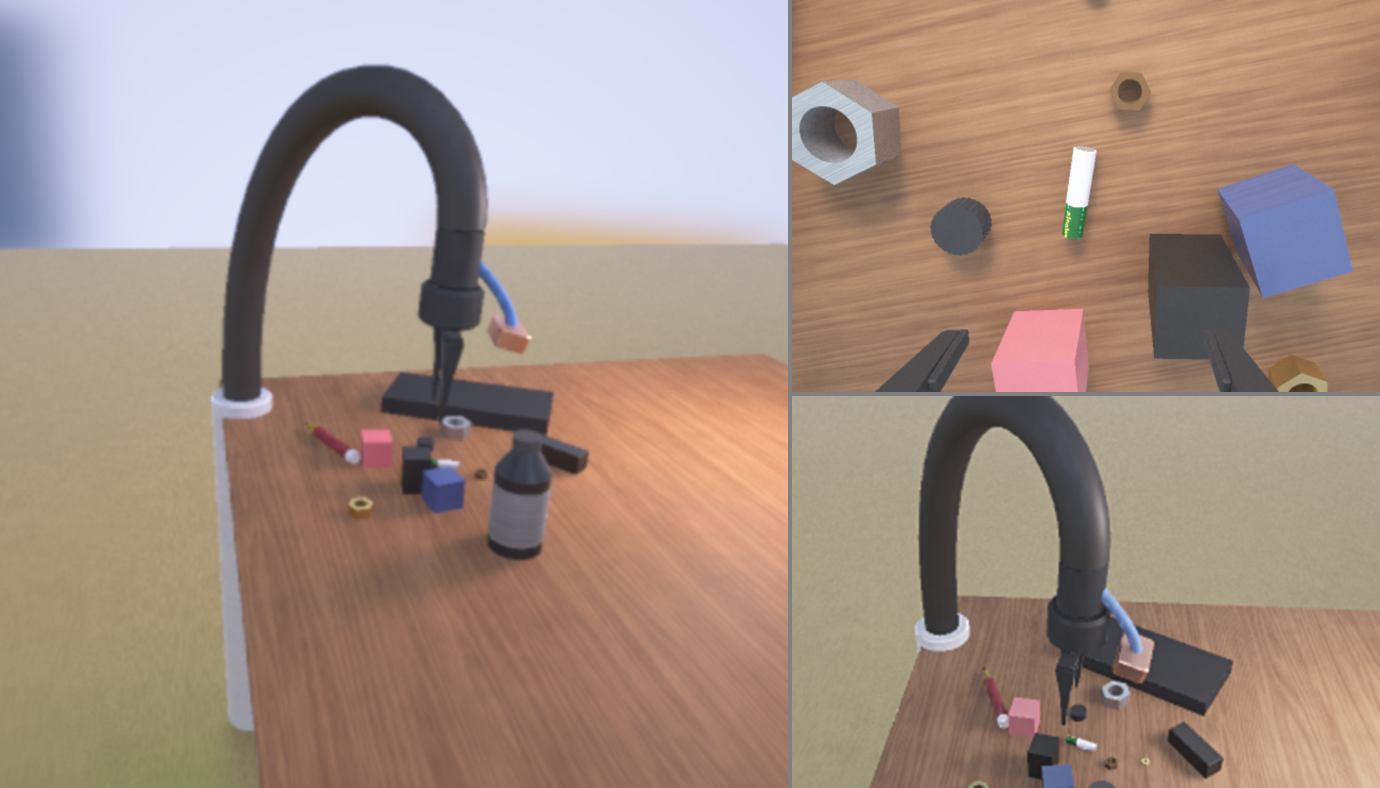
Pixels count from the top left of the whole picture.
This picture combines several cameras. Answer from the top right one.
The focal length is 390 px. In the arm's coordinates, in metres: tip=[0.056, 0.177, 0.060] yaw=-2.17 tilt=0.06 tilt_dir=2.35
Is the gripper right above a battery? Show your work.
Battery: pixel (1079, 192)
Spot straight below the gripper: (1103, 215)
Gap right in the image ≈ -0.011 m
Gap up in the image ≈ 0.016 m
Image right, in the arm's axes = (cos(yaw), sin(yaw)) = (cos(-2.17), sin(-2.17)) = (-0.564, -0.826)
Image up, in the arm's axes = (-sin(yaw), cos(yaw)) = (0.826, -0.564)
Move = gap right * image right + gap up * image up = -0.011 * (-0.564, -0.826) + 0.016 * (0.826, -0.564) = (0.019, 0.000) m
New position = tip + move = (0.056, 0.177) + (0.019, 0.000) = (0.075, 0.177) m
Distance to move = sqrt(0.019^2 + 0.000^2) = 0.019 m
Lined up (within 0.02 m)? 0.019 < 0.02, so yes
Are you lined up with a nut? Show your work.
Nut: pixel (1134, 103)
Spot straight below the gripper: (1103, 215)
Gap right in the image ≈ 0.015 m
Gap up in the image ≈ 0.056 m
Image right, in the arm's axes = (cos(yaw), sin(yaw)) = (cos(-2.17), sin(-2.17)) = (-0.564, -0.826)
Image up, in the arm's axes = (-sin(yaw), cos(yaw)) = (0.826, -0.564)
Move = gap right * image right + gap up * image up = 0.015 * (-0.564, -0.826) + 0.056 * (0.826, -0.564) = (0.038, -0.044) m
New position = tip + move = (0.056, 0.177) + (0.038, -0.044) = (0.094, 0.133) m
Distance to move = sqrt(0.038^2 + (-0.044)^2) = 0.058 m
Lined up (within 0.02 m)? 0.058 >= 0.02, so no
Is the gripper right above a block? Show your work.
Block: pixel (1193, 293)
Spot straight below the gripper: (1103, 215)
Gap right in the image ≈ 0.038 m
Gap up in the image ≈ -0.013 m
Image right, in the arm's axes = (cos(yaw), sin(yaw)) = (cos(-2.17), sin(-2.17)) = (-0.564, -0.826)
Image up, in the arm's axes = (-sin(yaw), cos(yaw)) = (0.826, -0.564)
Move = gap right * image right + gap up * image up = 0.038 * (-0.564, -0.826) + (-0.013) * (0.826, -0.564) = (-0.032, -0.024) m
New position = tip + move = (0.056, 0.177) + (-0.032, -0.024) = (0.024, 0.153) m
Distance to move = sqrt((-0.032)^2 + (-0.024)^2) = 0.040 m
Lined up (within 0.02 m)? 0.040 >= 0.02, so no
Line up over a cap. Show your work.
Cap: pixel (961, 227)
Spot straight below the gripper: (1103, 215)
Gap right in the image ≈ -0.066 m
Gap up in the image ≈ 0.000 m
Image right, in the arm's axes = (cos(yaw), sin(yaw)) = (cos(-2.17), sin(-2.17)) = (-0.564, -0.826)
Image up, in the arm's axes = (-sin(yaw), cos(yaw)) = (0.826, -0.564)
Move = gap right * image right + gap up * image up = -0.066 * (-0.564, -0.826) + 0.000 * (0.826, -0.564) = (0.037, 0.055) m
New position = tip + move = (0.056, 0.177) + (0.037, 0.055) = (0.093, 0.232) m
Distance to move = sqrt(0.037^2 + 0.055^2) = 0.066 m
Lined up before moving (within 0.02 m)? 0.066 >= 0.02, so no
